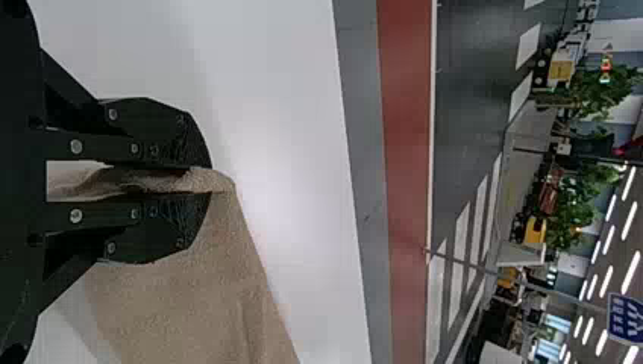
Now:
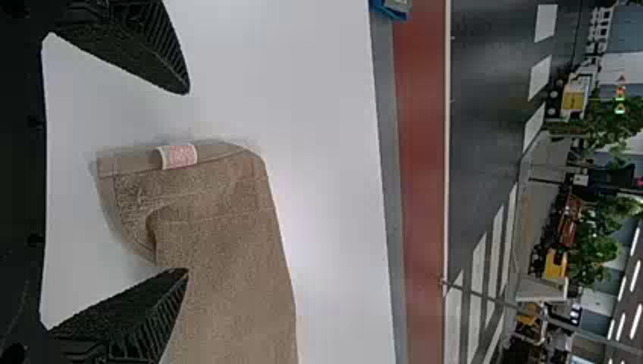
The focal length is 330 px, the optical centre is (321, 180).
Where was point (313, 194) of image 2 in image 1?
[275, 178]
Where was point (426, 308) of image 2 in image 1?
[410, 275]
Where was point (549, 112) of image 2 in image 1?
[536, 82]
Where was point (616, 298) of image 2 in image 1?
[590, 260]
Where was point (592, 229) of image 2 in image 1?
[571, 197]
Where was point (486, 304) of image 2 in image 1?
[467, 270]
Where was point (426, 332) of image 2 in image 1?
[410, 298]
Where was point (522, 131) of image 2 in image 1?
[508, 101]
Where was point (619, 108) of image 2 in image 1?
[604, 77]
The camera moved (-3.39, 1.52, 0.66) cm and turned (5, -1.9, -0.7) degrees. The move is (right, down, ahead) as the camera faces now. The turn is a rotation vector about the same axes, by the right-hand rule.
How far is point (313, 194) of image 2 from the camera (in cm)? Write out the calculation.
Same point in image 1: (275, 178)
Lens distortion: small
Without the rotation = (275, 178) rotated by (-5, 1.9, 0.7) degrees = (286, 206)
Shift in x = 286 − 313 = -27 px
Pixels from centre = 286 − 321 = -35 px
Depth = (focal length × move right − pixels from centre × move ahead) / shift = (330 × (-3.39) − (-35) × 0.66) / (-27) = (-1118.7 − (-23.1)) / (-27) = -1095.6 / (-27) = 40.6 cm
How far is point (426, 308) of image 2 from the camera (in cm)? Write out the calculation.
Same point in image 1: (410, 275)
Lens distortion: small
Without the rotation = (410, 275) rotated by (-5, 1.9, 0.7) degrees = (423, 309)
Shift in x = 423 − 426 = -3 px, too small to triangulate
Depth by eye ≈ 321.4 cm
